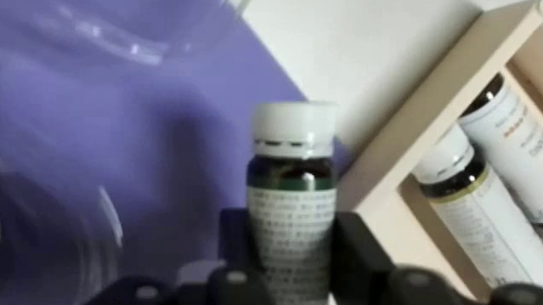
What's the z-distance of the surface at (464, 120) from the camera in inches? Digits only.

9.0

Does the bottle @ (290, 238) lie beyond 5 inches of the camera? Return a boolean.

True

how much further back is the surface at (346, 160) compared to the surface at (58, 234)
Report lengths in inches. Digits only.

1.7

